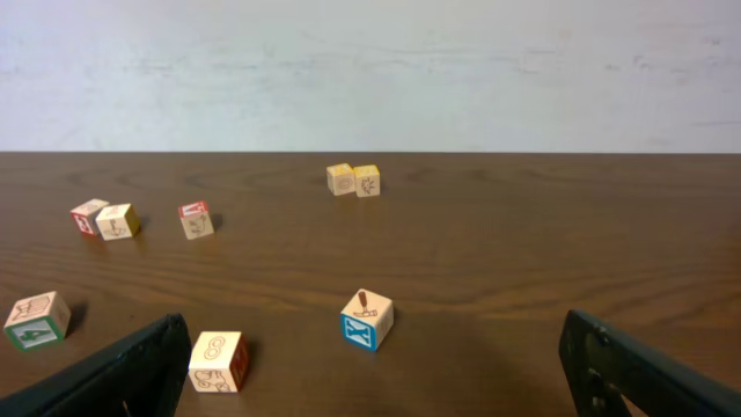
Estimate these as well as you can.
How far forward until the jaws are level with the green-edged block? 15.0 centimeters.
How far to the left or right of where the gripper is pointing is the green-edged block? 26.1 centimeters left.
